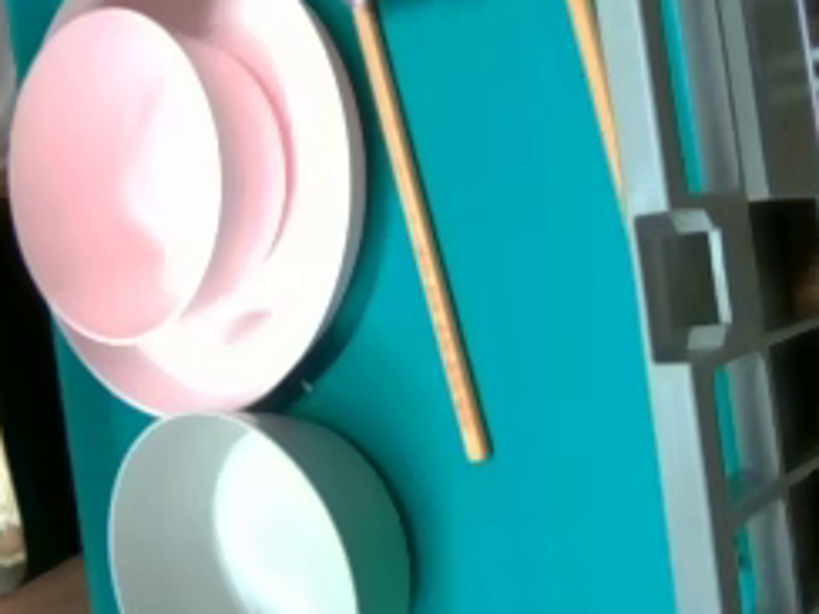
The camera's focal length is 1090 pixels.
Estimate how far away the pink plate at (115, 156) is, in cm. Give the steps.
True size ≈ 12.2 cm
Edge pixels: (117, 11), (117, 340)
Apparent size = 340 - 11 = 329 px
Depth = focal length × true size / apparent size = 1090 × 12.2 / 329 = 40.4 cm
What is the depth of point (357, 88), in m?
0.38
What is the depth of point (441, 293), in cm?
35.9
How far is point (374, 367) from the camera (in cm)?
38.5
